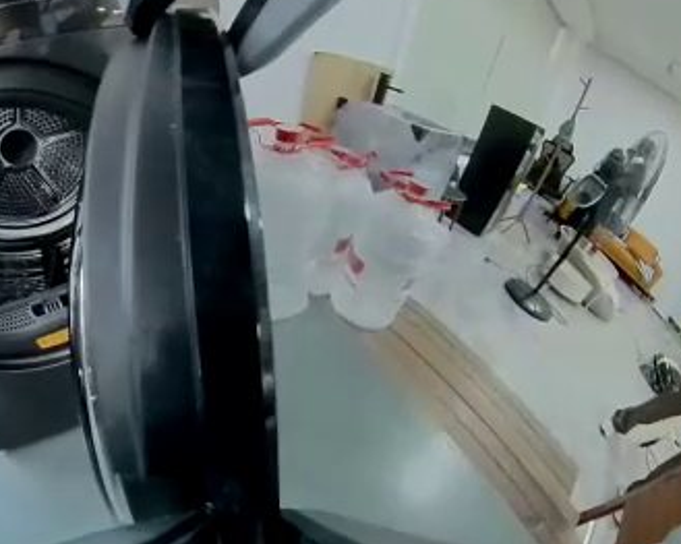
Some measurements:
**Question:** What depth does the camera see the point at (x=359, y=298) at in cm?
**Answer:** 113.2

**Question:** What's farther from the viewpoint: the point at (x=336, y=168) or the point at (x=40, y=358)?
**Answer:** point at (x=336, y=168)

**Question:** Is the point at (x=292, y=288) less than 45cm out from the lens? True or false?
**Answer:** False

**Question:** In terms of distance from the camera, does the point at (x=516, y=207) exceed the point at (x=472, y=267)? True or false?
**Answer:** True

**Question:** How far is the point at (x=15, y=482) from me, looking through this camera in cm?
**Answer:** 33.7

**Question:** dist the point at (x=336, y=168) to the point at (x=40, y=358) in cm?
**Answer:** 91.6

